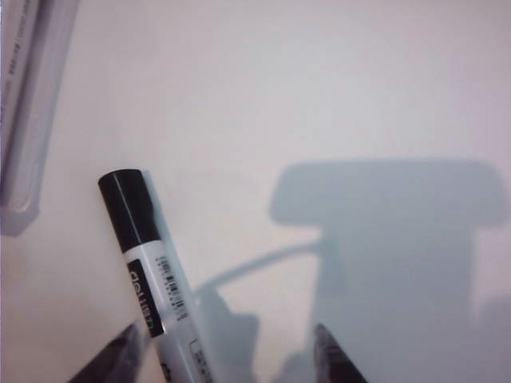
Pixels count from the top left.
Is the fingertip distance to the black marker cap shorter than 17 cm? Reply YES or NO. YES
